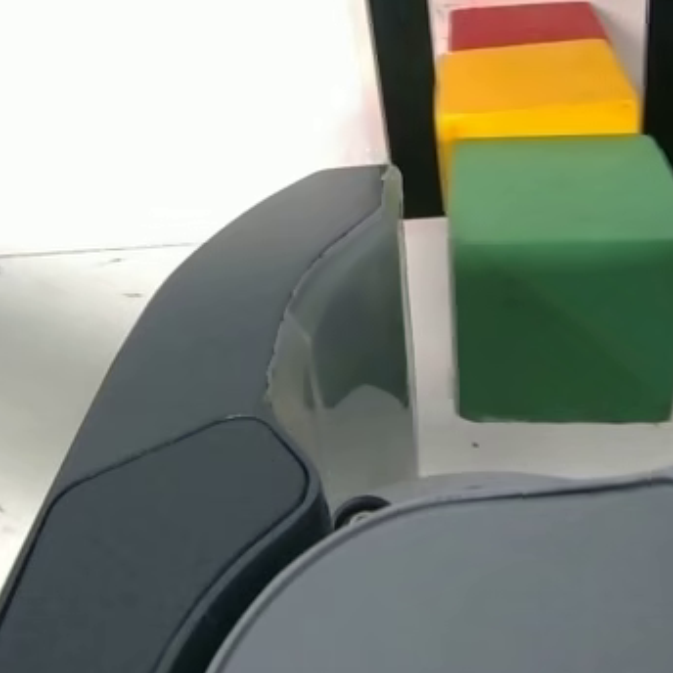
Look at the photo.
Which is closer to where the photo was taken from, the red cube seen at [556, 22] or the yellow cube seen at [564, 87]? the yellow cube
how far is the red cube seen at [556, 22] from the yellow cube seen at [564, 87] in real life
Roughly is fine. 53 millimeters
